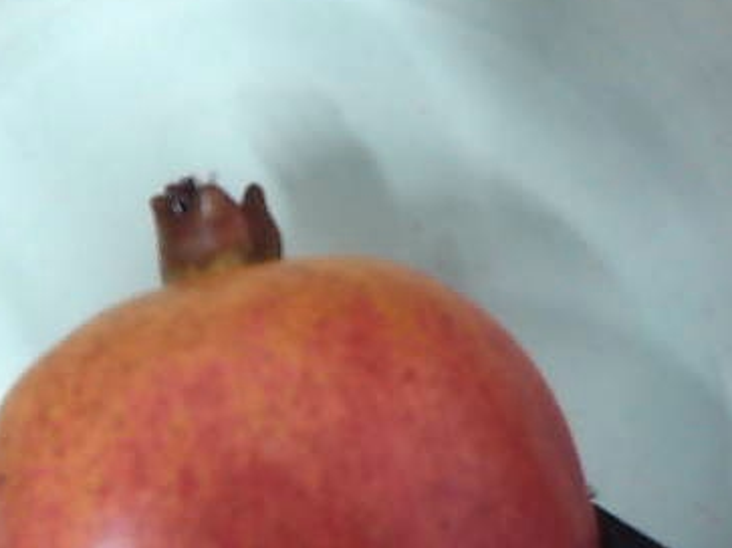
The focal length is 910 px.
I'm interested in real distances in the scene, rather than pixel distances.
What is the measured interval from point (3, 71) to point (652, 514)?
13.4cm

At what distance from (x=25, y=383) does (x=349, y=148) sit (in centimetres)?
7.6

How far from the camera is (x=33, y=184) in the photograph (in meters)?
0.157

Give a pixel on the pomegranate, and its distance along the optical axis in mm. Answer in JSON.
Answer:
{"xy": [285, 526], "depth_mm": 82}

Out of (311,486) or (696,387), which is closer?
(311,486)

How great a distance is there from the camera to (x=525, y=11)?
0.154 metres

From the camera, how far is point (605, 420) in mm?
154

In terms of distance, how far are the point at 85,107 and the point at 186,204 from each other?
0.059 m

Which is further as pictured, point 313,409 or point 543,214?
point 543,214

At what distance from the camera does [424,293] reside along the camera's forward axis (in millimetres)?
102

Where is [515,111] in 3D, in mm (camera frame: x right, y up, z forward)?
(24, 27, 156)

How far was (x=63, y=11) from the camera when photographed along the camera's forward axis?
157 millimetres

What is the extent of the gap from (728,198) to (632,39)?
0.029 m

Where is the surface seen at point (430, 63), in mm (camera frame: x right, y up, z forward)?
(11, 35, 156)

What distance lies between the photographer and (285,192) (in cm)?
15.6

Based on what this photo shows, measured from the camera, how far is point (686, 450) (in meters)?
0.154

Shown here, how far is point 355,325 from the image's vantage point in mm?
93

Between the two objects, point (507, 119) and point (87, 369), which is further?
point (507, 119)
